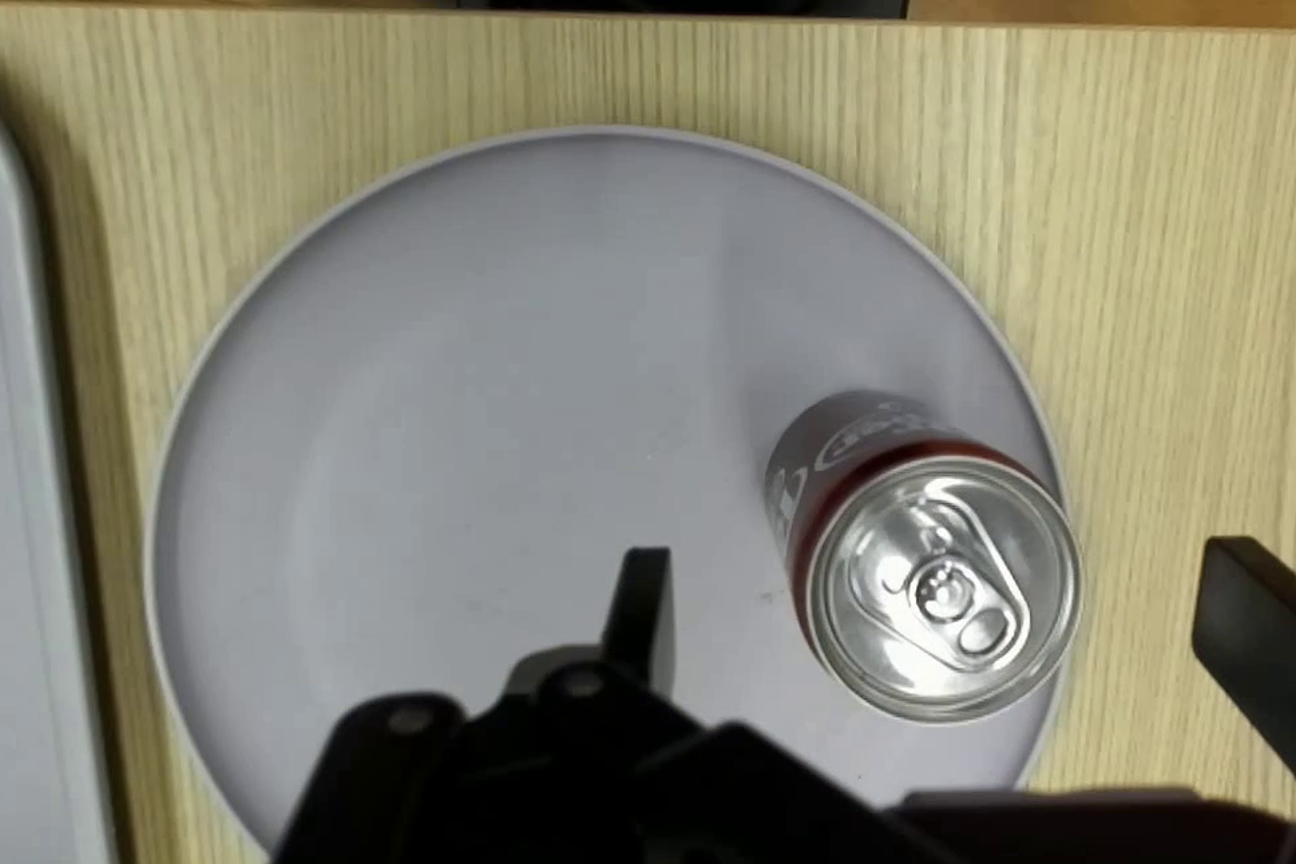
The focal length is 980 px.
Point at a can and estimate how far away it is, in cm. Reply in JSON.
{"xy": [919, 523], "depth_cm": 18.5}
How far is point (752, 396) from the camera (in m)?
0.283
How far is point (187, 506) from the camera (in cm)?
27.8
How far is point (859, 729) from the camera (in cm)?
30.4
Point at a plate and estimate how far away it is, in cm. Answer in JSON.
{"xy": [514, 365], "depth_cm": 28.0}
